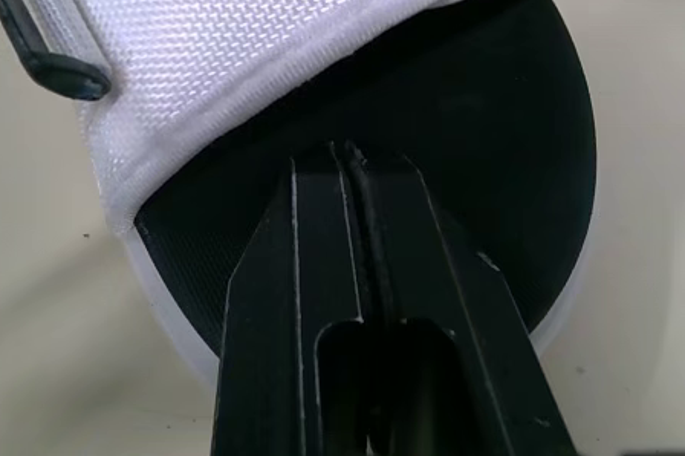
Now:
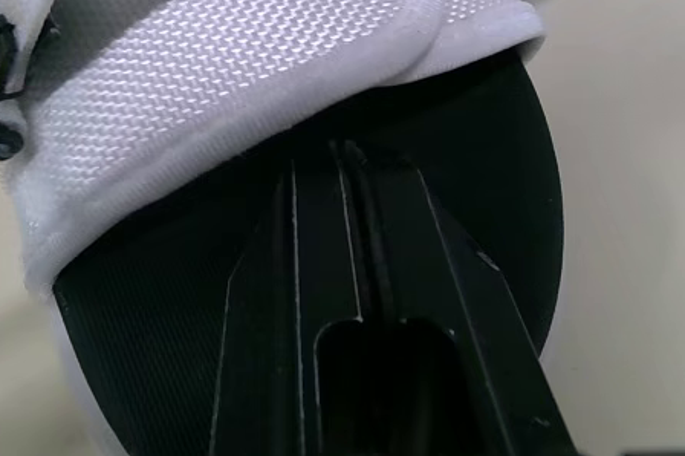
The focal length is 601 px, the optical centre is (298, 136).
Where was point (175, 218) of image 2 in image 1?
[253, 131]
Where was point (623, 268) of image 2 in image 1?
[644, 163]
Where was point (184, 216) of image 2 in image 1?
[260, 129]
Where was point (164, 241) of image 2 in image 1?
[245, 151]
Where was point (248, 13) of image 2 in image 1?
out of view
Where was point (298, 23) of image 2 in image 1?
out of view
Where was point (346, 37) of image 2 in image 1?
out of view
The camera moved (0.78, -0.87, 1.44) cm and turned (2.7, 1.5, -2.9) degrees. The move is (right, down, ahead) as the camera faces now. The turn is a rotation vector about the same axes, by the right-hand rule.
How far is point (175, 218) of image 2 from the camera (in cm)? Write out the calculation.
Match in image 1: (253, 131)
Lens distortion: small
With the camera's turn undone = (253, 131) rotated by (-2.7, -1.5, 2.9) degrees = (237, 157)
Disparity in x = 237 - 175 = 62 px
Pixels from centre = 237 - 298 = -61 px
Depth = (focal length × move right - pixels from centre × move ahead) / disparity = (601 × 0.78 - (-61) × 1.44) / 62 = (468.78 - (-87.84)) / 62 = 556.62 / 62 = 9.0 cm
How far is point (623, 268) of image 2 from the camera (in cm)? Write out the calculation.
Match in image 1: (644, 163)
Lens distortion: small
With the camera's turn undone = (644, 163) rotated by (-2.7, -1.5, 2.9) degrees = (622, 208)
Disparity in y = 208 - 268 = -60 px
Pixels from centre = 208 - 136 = 72 px
Depth = (focal length × move down - pixels from centre × move ahead) / disparity = (601 × (-0.87) - 72 × 1.44) / (-60) = (-522.87 - 103.68) / (-60) = -626.55 / (-60) = 10.4 cm
